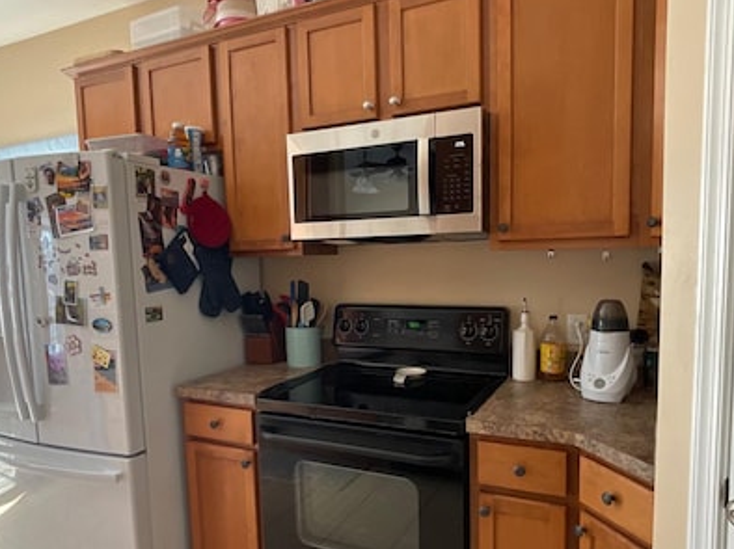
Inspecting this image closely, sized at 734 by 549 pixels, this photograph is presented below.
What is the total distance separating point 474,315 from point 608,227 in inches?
24.4

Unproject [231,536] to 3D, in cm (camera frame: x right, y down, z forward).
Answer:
(-51, 100, 190)

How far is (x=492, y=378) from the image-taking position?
6.15ft

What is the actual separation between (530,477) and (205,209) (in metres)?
1.53

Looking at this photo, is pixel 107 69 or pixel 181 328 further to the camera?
pixel 107 69

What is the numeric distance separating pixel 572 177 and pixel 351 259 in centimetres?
102

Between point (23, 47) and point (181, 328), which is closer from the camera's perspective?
point (181, 328)

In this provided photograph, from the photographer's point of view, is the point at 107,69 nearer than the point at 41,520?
No

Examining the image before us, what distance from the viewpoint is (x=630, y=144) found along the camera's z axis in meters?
1.50

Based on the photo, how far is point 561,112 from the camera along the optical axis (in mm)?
1594

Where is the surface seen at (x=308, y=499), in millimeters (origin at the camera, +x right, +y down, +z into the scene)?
(-198, 773, 1708)

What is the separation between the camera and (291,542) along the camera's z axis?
1722mm

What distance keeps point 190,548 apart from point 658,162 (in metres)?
2.15

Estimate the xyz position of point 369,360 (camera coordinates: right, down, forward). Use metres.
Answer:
(0.01, 0.37, 2.17)

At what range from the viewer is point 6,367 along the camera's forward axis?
6.49 feet

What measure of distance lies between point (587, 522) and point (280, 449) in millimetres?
970

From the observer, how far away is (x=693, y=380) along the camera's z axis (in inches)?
35.6

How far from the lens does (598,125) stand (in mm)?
1546

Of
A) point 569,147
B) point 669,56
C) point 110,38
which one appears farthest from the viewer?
point 110,38

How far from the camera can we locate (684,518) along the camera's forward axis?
97cm

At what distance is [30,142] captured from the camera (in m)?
3.15

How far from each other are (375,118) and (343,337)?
915 mm

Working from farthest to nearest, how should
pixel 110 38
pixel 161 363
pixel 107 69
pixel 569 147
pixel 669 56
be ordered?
pixel 110 38 > pixel 107 69 > pixel 161 363 > pixel 569 147 > pixel 669 56
